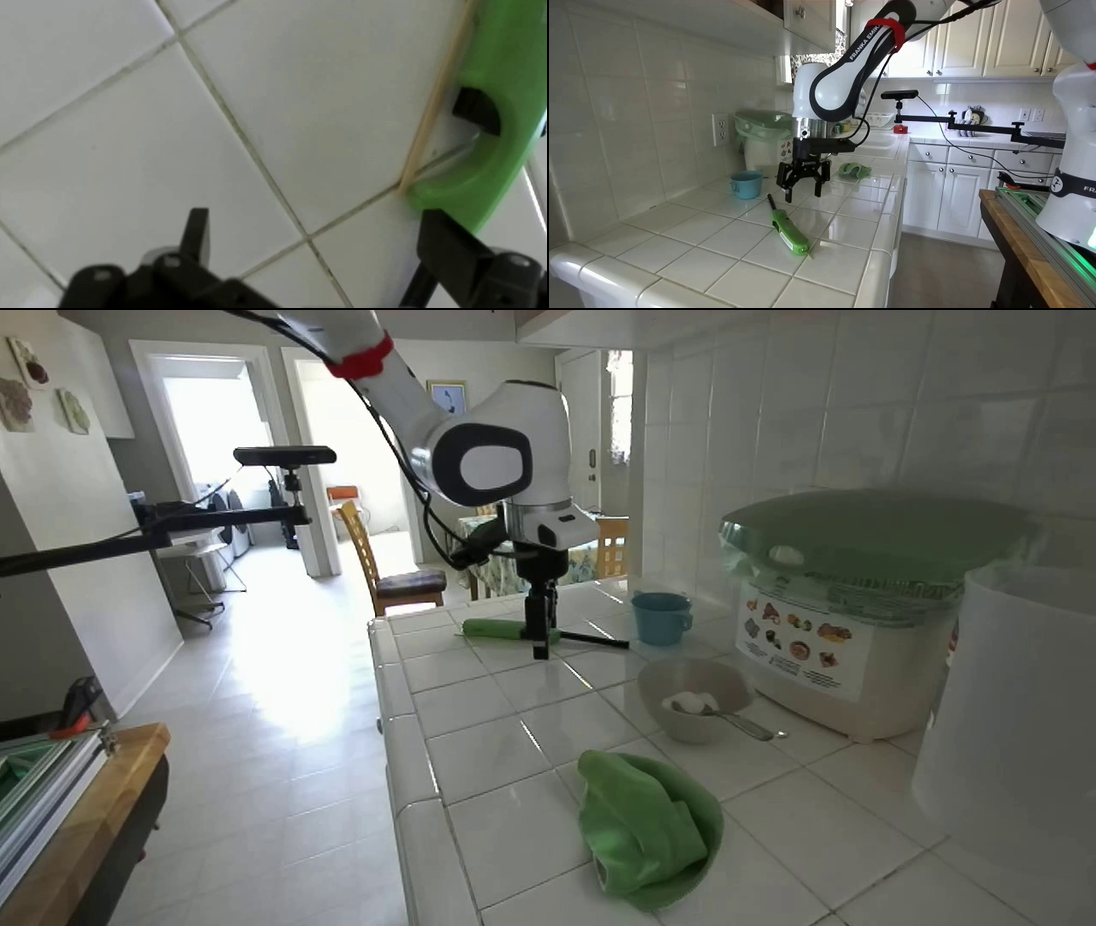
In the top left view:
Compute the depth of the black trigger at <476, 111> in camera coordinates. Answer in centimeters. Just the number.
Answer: 17.1
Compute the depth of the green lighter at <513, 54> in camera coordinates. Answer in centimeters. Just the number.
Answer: 15.6
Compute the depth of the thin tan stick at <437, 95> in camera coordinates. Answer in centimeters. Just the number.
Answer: 17.9
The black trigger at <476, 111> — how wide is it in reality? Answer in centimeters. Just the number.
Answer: 1.2
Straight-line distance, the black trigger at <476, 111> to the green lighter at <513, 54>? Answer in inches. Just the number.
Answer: 1.0
